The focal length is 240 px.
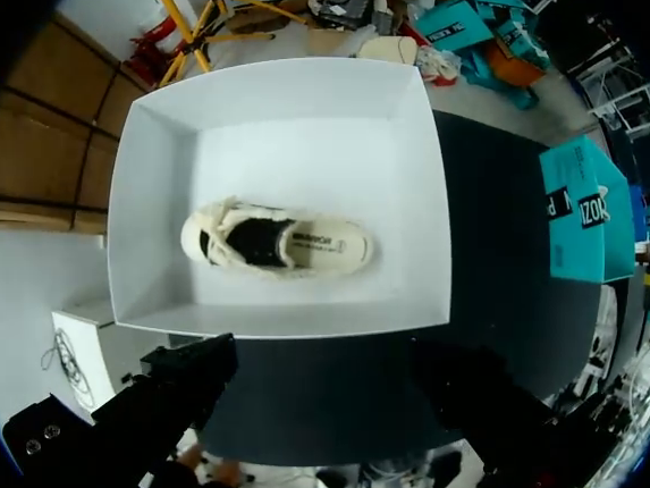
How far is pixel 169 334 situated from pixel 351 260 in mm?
329

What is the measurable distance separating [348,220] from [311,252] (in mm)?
66

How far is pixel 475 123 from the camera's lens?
36.2 cm

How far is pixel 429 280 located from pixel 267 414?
344mm

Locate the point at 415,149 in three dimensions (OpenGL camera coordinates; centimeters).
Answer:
(11.2, 11.8, -26.6)

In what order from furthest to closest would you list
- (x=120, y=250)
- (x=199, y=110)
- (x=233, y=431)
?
(x=233, y=431), (x=199, y=110), (x=120, y=250)

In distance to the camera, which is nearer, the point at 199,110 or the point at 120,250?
the point at 120,250

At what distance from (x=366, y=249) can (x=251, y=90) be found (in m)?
0.264

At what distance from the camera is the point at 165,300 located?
30.7cm

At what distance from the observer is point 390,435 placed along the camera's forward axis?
0.335m

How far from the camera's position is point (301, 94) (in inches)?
11.10

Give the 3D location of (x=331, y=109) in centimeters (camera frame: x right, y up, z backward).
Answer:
(1.1, 20.6, -32.7)

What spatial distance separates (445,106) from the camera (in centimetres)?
115.0

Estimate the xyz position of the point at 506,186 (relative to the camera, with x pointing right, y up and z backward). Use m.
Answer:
(0.353, 0.116, -0.359)

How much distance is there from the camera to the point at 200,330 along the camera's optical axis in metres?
0.209

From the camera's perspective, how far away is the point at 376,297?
342 mm

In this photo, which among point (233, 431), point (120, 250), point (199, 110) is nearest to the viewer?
point (120, 250)

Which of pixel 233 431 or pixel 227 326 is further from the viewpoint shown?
pixel 233 431

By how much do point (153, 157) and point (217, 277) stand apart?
21.4cm

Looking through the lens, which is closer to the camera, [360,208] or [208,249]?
[208,249]

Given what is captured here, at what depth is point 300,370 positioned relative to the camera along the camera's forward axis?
0.336 meters

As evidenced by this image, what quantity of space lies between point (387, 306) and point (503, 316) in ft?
0.883

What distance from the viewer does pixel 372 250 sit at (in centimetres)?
31.5
